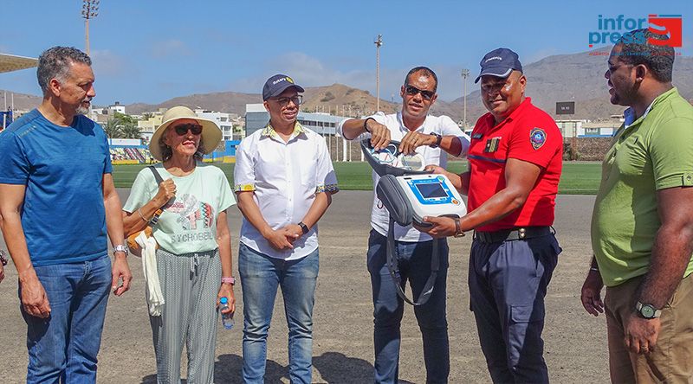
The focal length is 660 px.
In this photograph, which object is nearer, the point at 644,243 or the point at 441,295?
the point at 644,243

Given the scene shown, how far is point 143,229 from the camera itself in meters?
4.47

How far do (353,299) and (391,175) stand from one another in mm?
3886

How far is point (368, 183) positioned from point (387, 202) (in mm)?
23885

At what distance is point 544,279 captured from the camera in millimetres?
4137

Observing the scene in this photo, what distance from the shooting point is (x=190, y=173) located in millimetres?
4660

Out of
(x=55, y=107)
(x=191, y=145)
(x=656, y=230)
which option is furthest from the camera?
(x=191, y=145)

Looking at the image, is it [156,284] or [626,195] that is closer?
[626,195]

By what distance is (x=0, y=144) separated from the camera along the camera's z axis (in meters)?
3.72

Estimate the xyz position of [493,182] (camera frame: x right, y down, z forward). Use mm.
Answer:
(926, -63, 4148)

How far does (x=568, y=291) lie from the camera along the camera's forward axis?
8.01 metres

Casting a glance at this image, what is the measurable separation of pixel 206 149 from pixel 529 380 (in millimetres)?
2787

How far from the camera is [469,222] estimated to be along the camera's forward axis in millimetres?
3865

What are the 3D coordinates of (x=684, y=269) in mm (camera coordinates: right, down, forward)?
(1594, 365, 3102)

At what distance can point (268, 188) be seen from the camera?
16.4 feet

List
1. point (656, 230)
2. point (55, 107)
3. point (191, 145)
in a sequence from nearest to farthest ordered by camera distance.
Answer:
point (656, 230) < point (55, 107) < point (191, 145)

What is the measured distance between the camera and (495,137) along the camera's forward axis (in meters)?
4.13

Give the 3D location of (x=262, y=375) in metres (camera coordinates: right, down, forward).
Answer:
(-0.62, 1.35, 4.84)

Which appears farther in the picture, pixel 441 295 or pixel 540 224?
pixel 441 295

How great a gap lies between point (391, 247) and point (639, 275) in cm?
179

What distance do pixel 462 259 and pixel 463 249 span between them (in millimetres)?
816

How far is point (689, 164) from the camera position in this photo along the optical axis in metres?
3.03

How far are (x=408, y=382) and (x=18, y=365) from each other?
10.8ft
